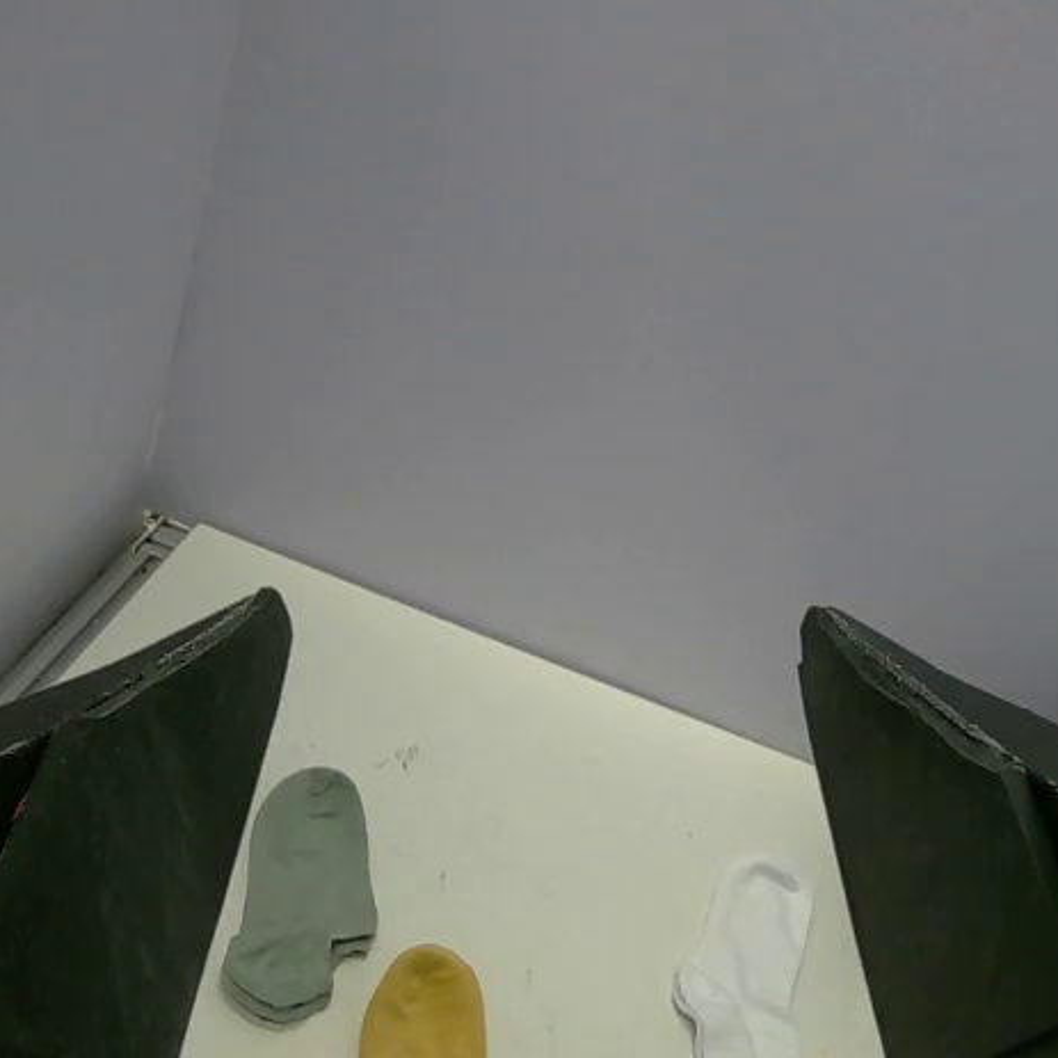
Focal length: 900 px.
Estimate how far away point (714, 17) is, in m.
0.577
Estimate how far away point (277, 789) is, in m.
0.612
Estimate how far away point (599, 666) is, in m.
0.849
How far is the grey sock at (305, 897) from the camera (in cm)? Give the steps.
True size ≈ 8.0 cm
Edges: (247, 885), (375, 912)
Size in the image = sqrt((375 - 247)^2 + (912 - 885)^2) = 131 px
Distance = focal length * true size / size in the image = 900 * 8.0 / 131 = 55.0 cm
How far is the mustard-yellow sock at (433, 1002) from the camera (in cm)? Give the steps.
True size ≈ 6.5 cm
Edges: (371, 1002), (481, 1002)
Size in the image = 481 - 371 = 110 px
Distance = focal length * true size / size in the image = 900 * 6.5 / 110 = 53.2 cm
